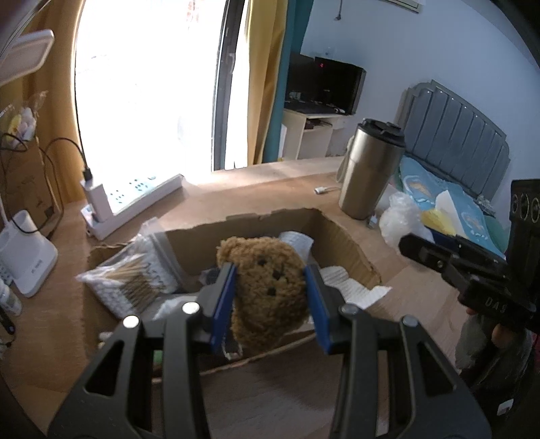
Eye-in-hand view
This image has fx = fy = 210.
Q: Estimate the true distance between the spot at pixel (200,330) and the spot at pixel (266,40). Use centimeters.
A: 94.5 centimetres
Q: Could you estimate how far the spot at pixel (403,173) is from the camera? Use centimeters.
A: 122.6 centimetres
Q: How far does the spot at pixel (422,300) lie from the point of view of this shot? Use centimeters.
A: 22.3 centimetres
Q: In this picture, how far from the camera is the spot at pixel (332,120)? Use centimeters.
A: 142.4 centimetres
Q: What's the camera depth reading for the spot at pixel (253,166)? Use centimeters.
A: 44.6 centimetres
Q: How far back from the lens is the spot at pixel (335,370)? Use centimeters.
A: 15.7 centimetres
